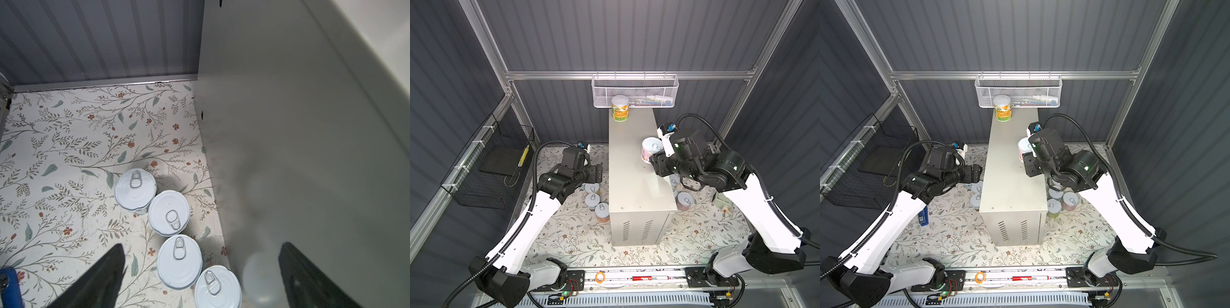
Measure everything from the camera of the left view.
1. Verify: the spot at pixel (219, 207) has smaller depth from the camera than the spot at pixel (103, 84). Return a boolean.
true
2. Distance from the blue stapler near (9, 288) to the spot at pixel (75, 159), in mm?
227
3. Which is nearest the camera out of the blue stapler near (9, 288) and the spot at pixel (63, 13)?
blue stapler near (9, 288)
4. distance the spot at pixel (129, 41) and the spot at pixel (63, 13)
In mm, please.
130
5. What's the depth to the spot at pixel (392, 114), in mm?
65
6. What's the camera's distance to the spot at pixel (185, 220), in mm?
310
7. What's the distance from my viewpoint to the spot at pixel (75, 159), in mm?
385
8. The spot at pixel (129, 41) is how far from the camera, in mm?
432
